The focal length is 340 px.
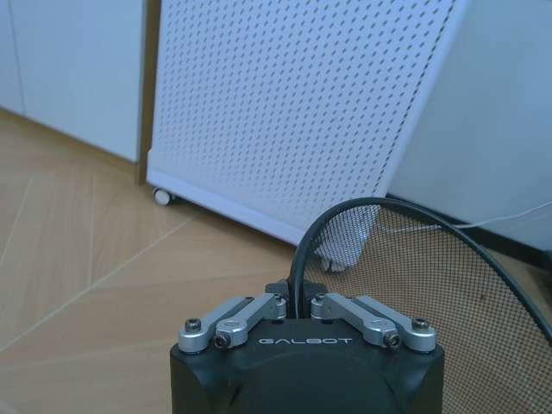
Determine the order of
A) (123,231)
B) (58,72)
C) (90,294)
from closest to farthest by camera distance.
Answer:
(90,294), (123,231), (58,72)

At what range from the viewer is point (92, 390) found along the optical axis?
1.495ft

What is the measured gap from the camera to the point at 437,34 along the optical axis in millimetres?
531

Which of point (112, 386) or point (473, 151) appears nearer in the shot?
point (112, 386)

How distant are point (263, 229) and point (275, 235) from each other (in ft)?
0.101

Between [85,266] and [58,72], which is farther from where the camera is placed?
[58,72]

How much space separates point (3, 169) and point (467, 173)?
1313 mm

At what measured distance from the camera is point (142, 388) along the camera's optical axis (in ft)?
1.554

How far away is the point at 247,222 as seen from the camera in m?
0.788

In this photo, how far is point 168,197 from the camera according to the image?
0.868m

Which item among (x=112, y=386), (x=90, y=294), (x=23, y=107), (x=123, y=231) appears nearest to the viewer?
(x=112, y=386)

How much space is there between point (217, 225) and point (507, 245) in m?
0.923

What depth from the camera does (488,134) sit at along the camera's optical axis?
3.293 feet

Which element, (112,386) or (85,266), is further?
(85,266)

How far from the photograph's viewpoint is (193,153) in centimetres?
78.1

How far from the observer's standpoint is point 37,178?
0.859 meters

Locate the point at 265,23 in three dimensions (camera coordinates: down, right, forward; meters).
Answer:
(-0.342, -0.023, 0.612)

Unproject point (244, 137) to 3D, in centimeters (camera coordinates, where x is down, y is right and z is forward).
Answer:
(-15.7, -7.0, 71.6)

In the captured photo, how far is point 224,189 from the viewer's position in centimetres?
78.5

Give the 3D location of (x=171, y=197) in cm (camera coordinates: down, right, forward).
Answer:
(-3.9, -27.5, 87.7)

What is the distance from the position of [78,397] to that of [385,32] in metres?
0.702

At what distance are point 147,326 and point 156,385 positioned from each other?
0.356ft

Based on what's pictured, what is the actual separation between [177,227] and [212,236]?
0.088 metres
